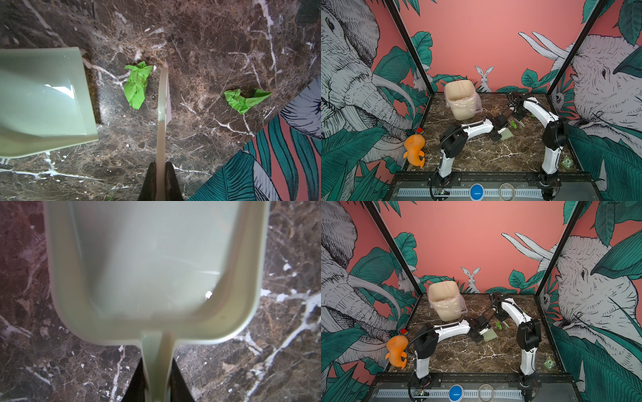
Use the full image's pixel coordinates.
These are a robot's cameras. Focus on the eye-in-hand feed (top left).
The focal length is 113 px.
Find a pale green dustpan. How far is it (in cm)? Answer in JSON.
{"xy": [43, 97], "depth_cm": 15.6}
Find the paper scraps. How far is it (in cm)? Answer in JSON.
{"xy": [137, 85], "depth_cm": 17.2}
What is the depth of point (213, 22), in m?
0.17
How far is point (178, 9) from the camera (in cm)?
15.7
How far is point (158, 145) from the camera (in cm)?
9.1
